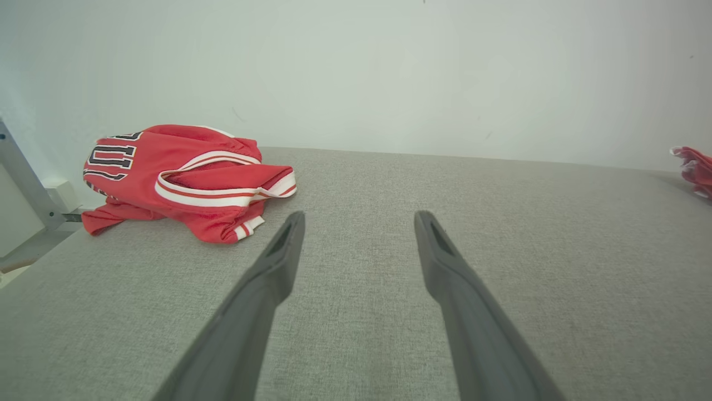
Q1. what depth is pixel [545, 18] at
(A) 49.8 cm
(B) 31.4 cm
(C) 19.7 cm
(D) 79.1 cm
A1. A

Q2. Please report how much more distance separates the camera from pixel [150, 143] than from pixel [88, 304].
(A) 9.7 cm
(B) 46.9 cm
(C) 21.4 cm
A2. A

Q3. Which one is more distant from the lens: pixel [558, 245] or pixel [296, 86]?
(A) pixel [296, 86]
(B) pixel [558, 245]
A3. A

Q4. How far is it from pixel [558, 245] over to pixel [223, 92]?
(A) 67.4 cm
(B) 112.4 cm
A4. A

